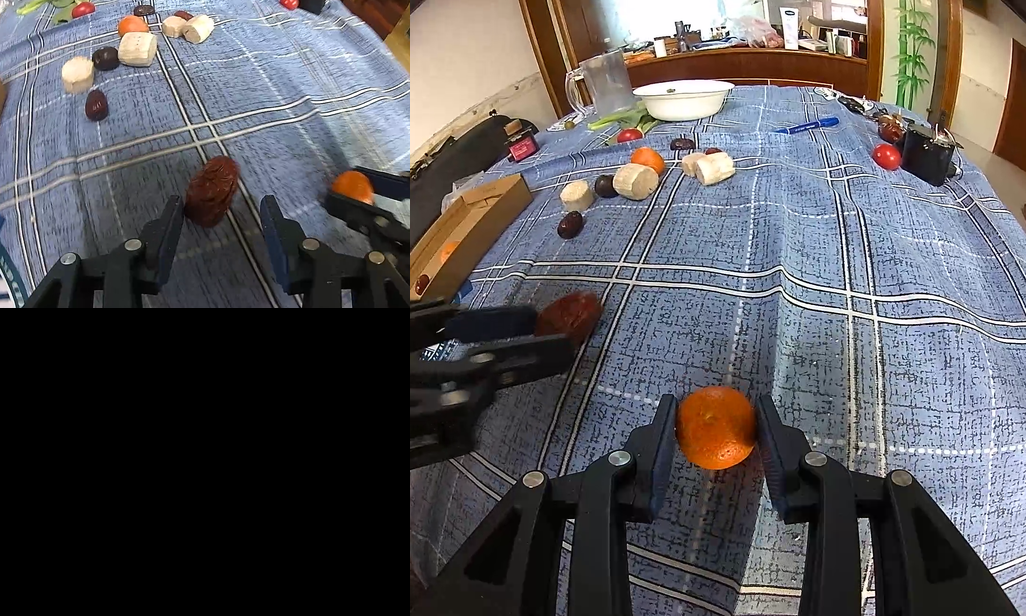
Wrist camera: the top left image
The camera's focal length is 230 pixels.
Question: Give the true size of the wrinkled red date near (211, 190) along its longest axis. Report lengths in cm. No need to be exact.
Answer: Approximately 4 cm.

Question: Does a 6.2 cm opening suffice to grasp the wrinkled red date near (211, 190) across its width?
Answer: Yes.

